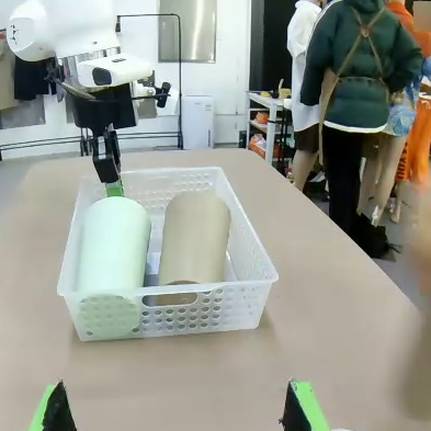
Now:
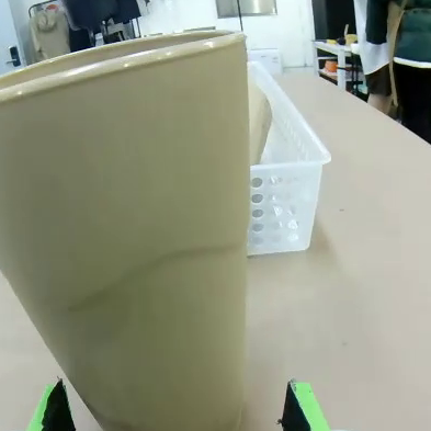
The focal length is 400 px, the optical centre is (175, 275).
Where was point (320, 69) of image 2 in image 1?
[251, 120]
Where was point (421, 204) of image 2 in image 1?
[334, 291]
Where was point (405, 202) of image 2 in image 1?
[322, 290]
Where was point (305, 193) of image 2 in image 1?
[258, 297]
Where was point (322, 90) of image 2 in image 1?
[261, 172]
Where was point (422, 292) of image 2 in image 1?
[330, 357]
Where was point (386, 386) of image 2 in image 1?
hidden
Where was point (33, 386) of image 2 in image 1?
[89, 422]
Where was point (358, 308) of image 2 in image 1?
[289, 369]
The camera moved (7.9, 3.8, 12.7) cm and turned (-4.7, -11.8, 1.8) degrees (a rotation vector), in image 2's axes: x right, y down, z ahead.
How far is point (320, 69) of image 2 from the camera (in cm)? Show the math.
Same point in image 1: (251, 120)
Lens distortion: too large to triangulate
Depth by eye ≈ 266.5 cm
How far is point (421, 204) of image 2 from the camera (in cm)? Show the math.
Same point in image 1: (334, 291)
Lens distortion: too large to triangulate
Depth by eye ≈ 29.8 cm
